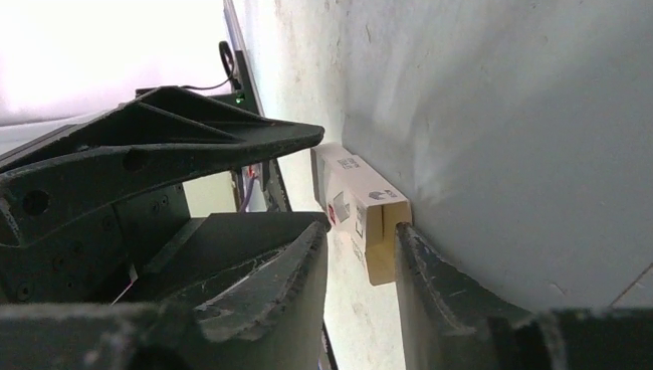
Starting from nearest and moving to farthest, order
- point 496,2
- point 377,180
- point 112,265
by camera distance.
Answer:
point 496,2 < point 377,180 < point 112,265

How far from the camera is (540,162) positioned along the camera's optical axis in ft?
0.269

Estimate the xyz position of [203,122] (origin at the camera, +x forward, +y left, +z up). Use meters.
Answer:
(0.210, 0.058, 0.030)

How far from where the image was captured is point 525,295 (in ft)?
0.308

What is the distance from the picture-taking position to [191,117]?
210 mm

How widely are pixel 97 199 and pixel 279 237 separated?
80 mm

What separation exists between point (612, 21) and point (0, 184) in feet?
0.501

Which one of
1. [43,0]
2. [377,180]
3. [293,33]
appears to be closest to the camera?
[377,180]

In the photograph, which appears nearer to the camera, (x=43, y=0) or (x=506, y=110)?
(x=506, y=110)

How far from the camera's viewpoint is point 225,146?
0.178 metres

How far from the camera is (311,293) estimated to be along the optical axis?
91 millimetres

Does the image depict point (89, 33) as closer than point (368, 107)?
No

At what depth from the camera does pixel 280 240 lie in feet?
0.666

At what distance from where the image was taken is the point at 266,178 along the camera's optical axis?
495 millimetres

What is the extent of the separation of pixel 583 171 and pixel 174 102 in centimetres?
18.2

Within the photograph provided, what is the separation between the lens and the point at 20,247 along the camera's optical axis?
13.5 centimetres

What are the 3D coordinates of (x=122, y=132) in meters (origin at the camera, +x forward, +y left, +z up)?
(0.180, 0.082, 0.021)

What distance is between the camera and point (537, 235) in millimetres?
87

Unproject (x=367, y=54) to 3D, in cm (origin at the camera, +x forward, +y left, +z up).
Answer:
(16.2, -1.6, 4.9)

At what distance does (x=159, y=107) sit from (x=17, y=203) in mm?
85

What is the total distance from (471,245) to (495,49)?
5.1cm

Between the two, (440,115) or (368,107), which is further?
(368,107)

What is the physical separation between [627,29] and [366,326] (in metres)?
0.192
